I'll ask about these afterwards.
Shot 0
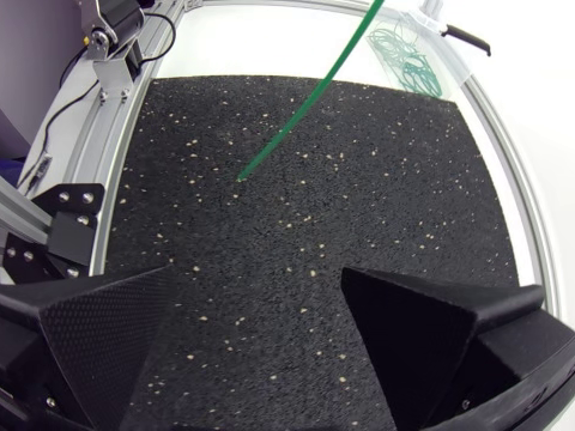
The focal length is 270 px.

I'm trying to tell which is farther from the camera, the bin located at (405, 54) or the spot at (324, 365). The bin located at (405, 54).
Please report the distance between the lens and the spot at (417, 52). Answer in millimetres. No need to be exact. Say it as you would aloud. Three hundred fifty-eight millimetres.
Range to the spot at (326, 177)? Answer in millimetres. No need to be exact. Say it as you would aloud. Three hundred thirty-seven millimetres.
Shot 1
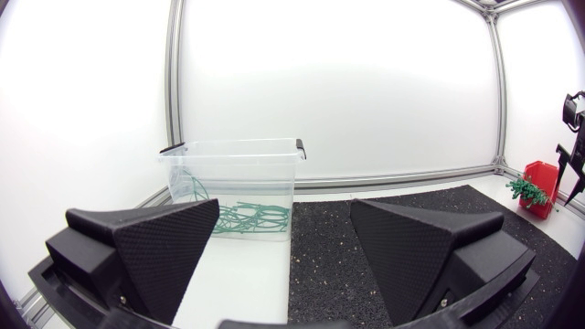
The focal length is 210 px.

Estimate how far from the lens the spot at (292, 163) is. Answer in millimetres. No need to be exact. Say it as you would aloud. Three hundred twenty millimetres.
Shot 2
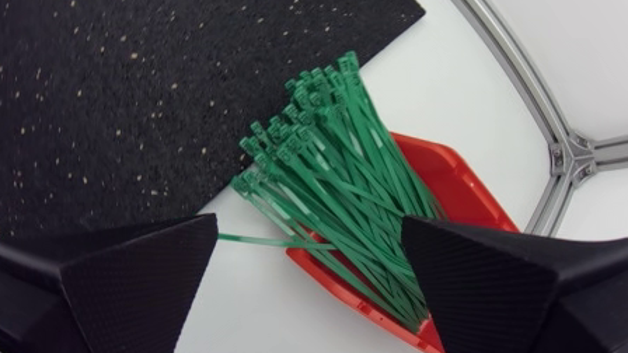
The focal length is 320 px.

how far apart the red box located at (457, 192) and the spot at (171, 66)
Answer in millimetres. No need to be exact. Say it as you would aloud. Three hundred millimetres.
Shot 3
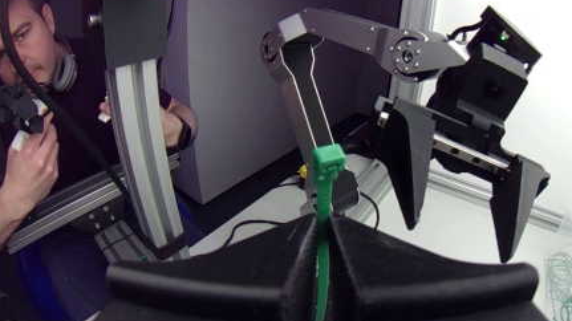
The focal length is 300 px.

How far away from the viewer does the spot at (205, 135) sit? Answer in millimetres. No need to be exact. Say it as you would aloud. One thousand six hundred thirteen millimetres.
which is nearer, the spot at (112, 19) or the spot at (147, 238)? The spot at (112, 19).
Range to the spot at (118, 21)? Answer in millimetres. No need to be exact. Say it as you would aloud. One hundred thirty-nine millimetres.
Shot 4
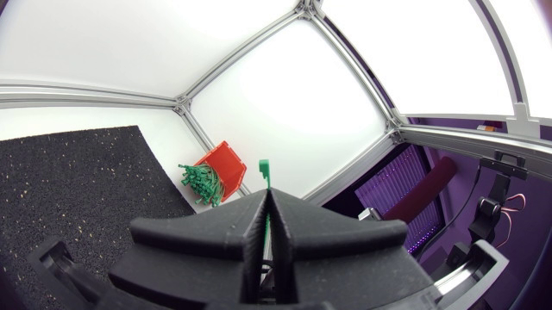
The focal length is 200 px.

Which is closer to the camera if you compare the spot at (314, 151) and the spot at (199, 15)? The spot at (199, 15).
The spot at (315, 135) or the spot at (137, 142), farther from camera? The spot at (315, 135).
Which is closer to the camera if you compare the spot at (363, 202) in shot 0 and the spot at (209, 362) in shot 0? The spot at (209, 362) in shot 0.
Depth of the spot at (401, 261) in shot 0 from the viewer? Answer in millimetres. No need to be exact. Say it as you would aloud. Three hundred five millimetres.
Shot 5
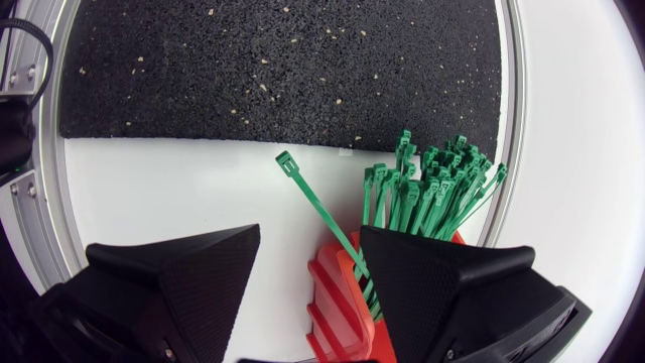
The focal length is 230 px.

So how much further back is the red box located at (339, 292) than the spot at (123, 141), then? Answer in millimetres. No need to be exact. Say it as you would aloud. Forty-two millimetres.
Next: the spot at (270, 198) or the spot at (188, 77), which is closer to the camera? The spot at (188, 77).
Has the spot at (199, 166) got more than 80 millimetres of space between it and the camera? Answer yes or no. Yes.
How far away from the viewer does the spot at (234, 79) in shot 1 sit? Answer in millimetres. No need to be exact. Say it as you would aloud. Five hundred ninety-seven millimetres.
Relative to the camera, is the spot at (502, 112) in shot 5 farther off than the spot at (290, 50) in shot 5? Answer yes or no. Yes.
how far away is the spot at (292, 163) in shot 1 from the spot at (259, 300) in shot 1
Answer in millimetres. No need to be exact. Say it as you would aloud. Two hundred twelve millimetres.
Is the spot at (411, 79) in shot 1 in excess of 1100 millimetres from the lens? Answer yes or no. No.
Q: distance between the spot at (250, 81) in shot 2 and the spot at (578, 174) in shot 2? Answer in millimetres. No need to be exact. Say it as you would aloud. Five hundred thirty-seven millimetres.
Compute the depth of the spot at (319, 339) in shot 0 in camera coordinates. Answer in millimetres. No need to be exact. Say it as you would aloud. Two hundred sixty-one millimetres.
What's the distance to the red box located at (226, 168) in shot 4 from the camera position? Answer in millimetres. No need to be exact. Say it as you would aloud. Seven hundred forty-two millimetres.
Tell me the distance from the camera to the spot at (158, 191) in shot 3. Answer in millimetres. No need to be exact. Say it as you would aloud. Two hundred eighteen millimetres.
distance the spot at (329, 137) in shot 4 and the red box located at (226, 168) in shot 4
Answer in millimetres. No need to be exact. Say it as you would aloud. Four hundred sixty-one millimetres.
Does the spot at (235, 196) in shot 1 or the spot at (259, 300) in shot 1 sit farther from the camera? The spot at (235, 196) in shot 1.
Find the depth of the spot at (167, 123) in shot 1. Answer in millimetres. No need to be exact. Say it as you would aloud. Five hundred seventy-seven millimetres.
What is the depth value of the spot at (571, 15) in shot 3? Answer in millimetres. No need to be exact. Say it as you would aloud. Three hundred eighty-three millimetres.
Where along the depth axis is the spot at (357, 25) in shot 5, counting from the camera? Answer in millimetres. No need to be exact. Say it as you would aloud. One hundred seventy-six millimetres.
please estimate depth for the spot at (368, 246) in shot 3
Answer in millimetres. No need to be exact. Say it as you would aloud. Sixty-six millimetres.
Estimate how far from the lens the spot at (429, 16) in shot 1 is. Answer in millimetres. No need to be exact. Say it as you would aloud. Five hundred nine millimetres.
